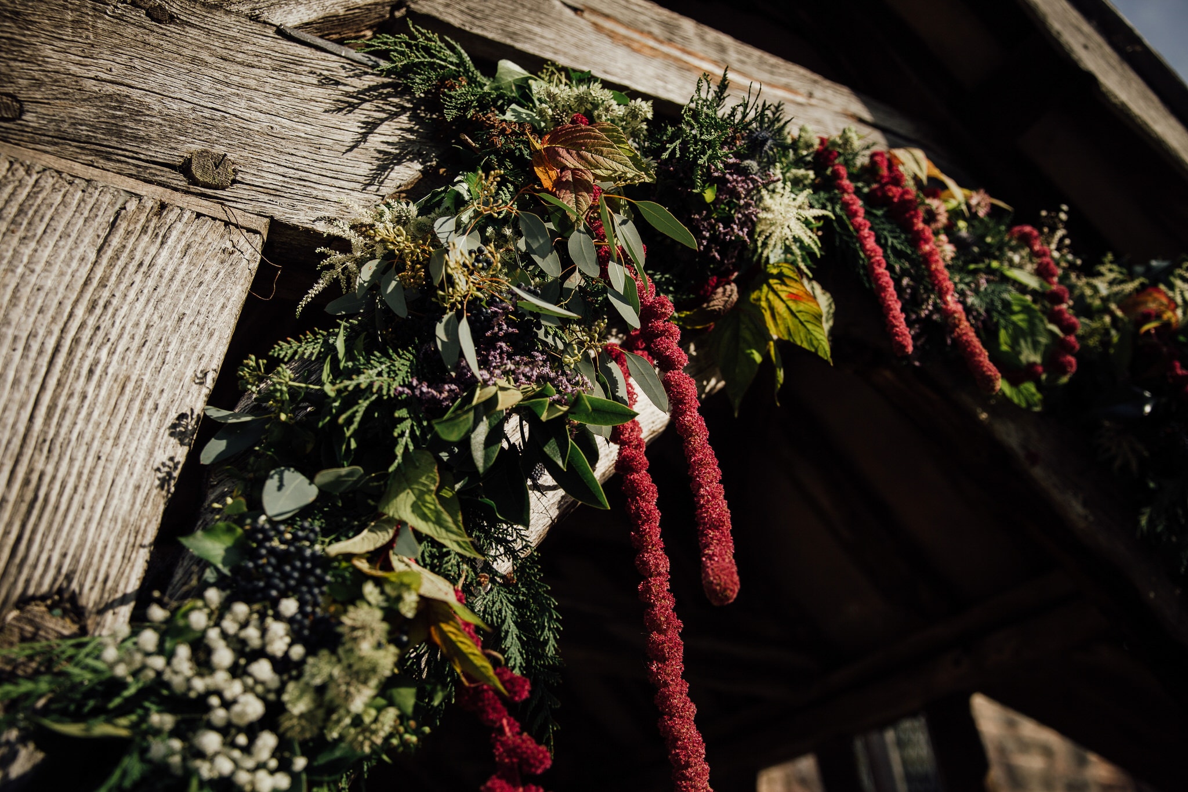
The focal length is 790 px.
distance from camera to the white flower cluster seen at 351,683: 37.3 cm
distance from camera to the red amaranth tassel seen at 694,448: 48.1 cm
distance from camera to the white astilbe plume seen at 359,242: 49.3 cm
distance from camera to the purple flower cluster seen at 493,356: 47.2 cm
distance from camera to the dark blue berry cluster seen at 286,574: 39.6 cm
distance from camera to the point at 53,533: 40.2 cm
